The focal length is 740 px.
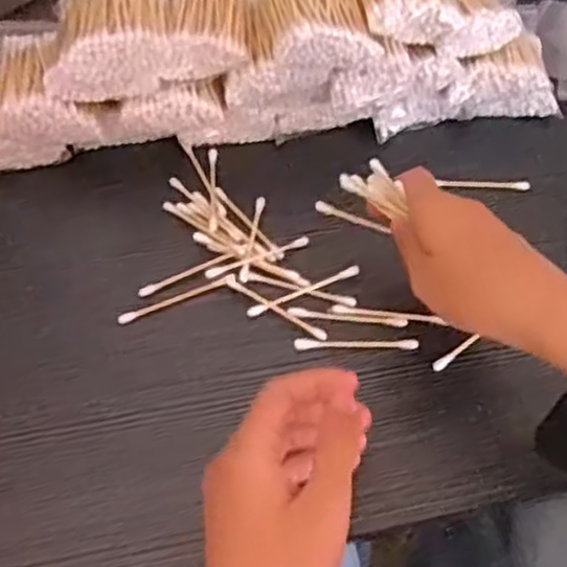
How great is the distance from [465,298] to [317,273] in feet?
0.443

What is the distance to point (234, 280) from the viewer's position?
443mm

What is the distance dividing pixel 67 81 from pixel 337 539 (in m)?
0.290

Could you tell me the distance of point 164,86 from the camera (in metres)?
0.460

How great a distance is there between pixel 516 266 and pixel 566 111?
9.21 inches

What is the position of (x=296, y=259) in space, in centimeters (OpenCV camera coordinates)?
(0.8, -1.5, 46.1)

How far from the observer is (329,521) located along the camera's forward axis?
0.314 m

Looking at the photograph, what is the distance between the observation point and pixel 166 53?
0.428 metres

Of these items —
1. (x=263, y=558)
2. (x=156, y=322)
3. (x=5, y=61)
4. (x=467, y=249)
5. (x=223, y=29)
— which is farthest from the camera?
(x=156, y=322)

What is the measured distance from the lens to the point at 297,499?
1.028 ft

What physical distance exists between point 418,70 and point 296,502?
11.09 inches

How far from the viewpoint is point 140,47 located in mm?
421

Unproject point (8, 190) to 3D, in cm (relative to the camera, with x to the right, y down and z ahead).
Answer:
(-18.3, -6.3, 51.9)

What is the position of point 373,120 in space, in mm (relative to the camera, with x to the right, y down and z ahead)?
(62, -111, 497)

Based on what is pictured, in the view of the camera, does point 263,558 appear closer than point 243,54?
Yes

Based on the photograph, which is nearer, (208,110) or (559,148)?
(208,110)

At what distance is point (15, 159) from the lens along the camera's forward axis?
1.606 feet

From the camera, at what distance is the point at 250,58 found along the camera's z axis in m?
0.441

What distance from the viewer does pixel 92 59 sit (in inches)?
16.78

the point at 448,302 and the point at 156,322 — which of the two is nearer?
the point at 448,302

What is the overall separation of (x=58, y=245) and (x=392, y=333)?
24.5 cm

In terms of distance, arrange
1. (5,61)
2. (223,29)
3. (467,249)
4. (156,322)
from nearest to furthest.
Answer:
(467,249)
(223,29)
(5,61)
(156,322)

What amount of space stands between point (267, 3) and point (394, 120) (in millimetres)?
120
